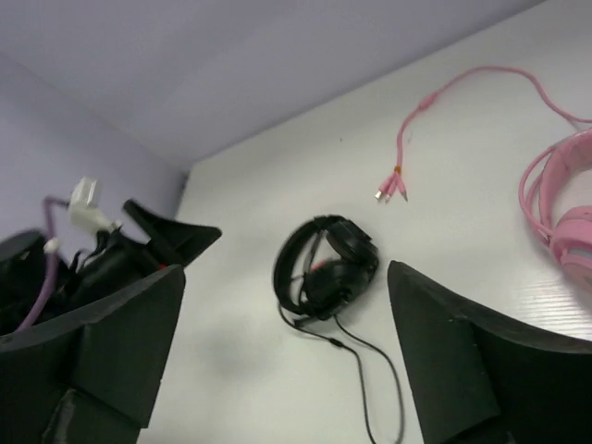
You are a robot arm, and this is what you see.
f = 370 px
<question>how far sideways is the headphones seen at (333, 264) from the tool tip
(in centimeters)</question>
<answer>Right by 5.4 centimeters</answer>
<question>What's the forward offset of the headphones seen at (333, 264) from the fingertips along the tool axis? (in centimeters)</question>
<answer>Approximately 19.6 centimeters</answer>
